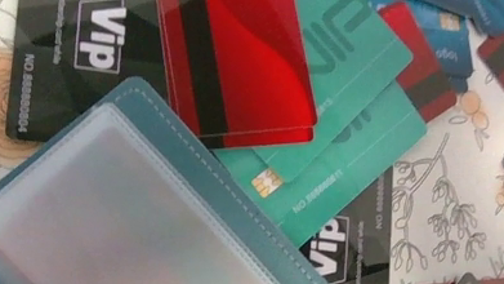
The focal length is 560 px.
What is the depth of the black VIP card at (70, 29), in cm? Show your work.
Physical size: about 4.7 cm
Edge pixels: (17, 24), (159, 38)
Apparent size = sqrt((159 - 17)^2 + (38 - 24)^2) = 143 px
Depth = focal length * physical size / apparent size = 560 * 4.7 / 143 = 18.4 cm
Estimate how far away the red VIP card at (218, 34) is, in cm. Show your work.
Physical size: about 5.4 cm
Edge pixels: (163, 42), (297, 25)
Apparent size = sqrt((297 - 163)^2 + (42 - 25)^2) = 135 px
Depth = focal length * physical size / apparent size = 560 * 5.4 / 135 = 22.4 cm
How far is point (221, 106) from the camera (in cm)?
20.8
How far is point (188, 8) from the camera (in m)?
0.211
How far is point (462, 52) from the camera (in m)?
0.264
